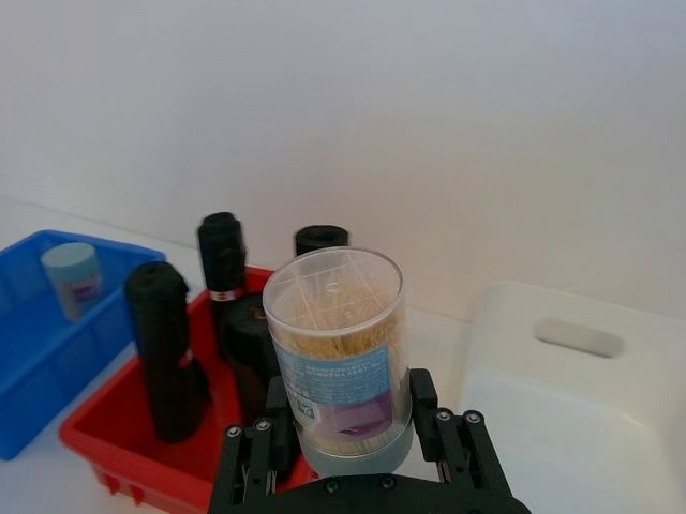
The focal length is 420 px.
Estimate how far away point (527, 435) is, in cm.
38.5
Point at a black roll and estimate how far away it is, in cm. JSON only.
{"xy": [155, 289], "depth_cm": 28.1}
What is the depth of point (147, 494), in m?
0.306
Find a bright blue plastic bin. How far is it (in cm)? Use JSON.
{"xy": [50, 356], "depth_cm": 35.5}
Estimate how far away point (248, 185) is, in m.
0.541
